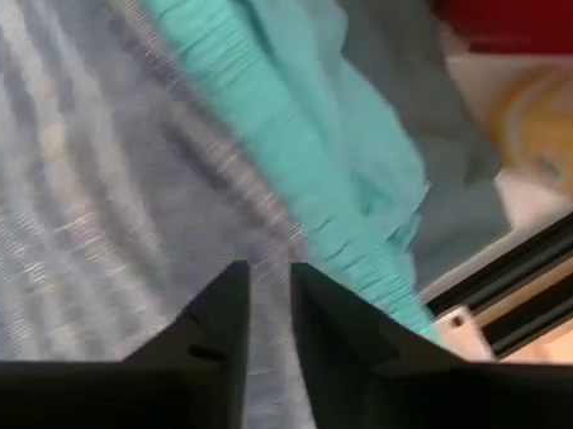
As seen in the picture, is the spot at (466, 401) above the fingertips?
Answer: no
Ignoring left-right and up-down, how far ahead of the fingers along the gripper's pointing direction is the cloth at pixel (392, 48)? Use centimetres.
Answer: ~16 centimetres
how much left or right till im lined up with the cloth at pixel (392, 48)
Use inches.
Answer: 3 inches to the right
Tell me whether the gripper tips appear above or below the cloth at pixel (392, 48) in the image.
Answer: below
